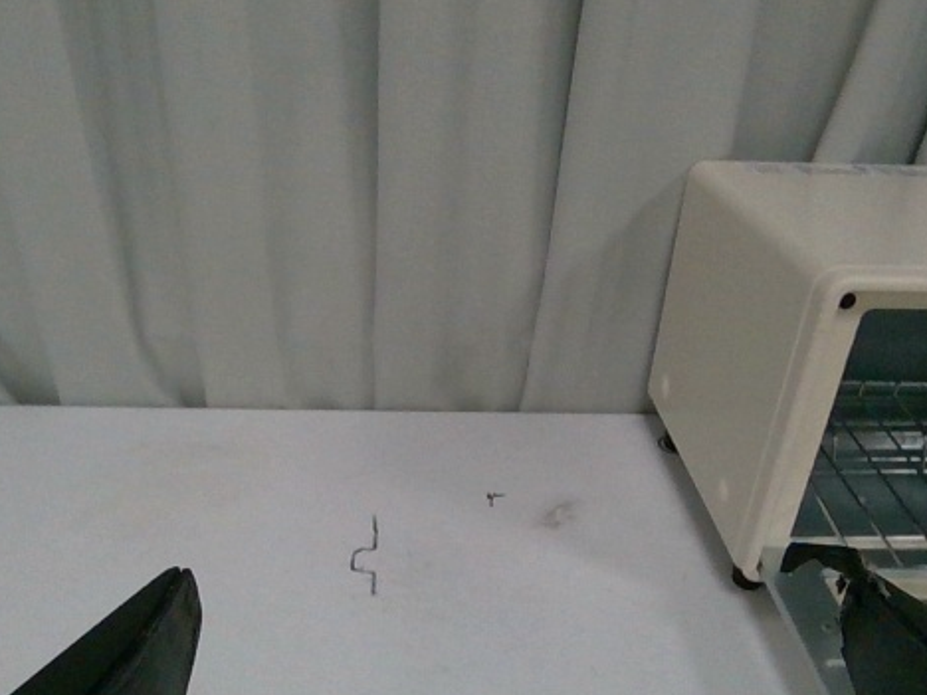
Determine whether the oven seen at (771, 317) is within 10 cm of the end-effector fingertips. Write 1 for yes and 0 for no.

0

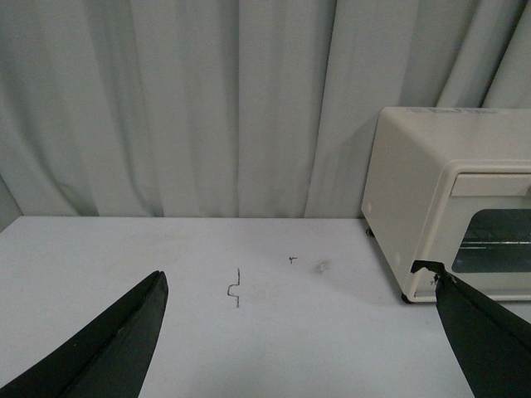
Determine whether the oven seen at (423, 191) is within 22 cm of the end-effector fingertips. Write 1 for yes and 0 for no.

0

